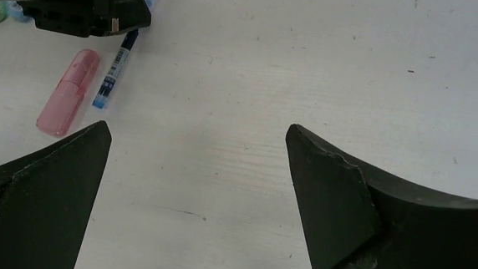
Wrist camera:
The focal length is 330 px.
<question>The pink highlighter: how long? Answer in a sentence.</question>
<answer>The estimate for the length of the pink highlighter is 0.08 m.</answer>
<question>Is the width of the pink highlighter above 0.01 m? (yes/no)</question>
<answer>Yes.</answer>
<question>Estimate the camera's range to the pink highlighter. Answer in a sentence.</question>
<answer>The depth of the pink highlighter is 0.28 m.</answer>
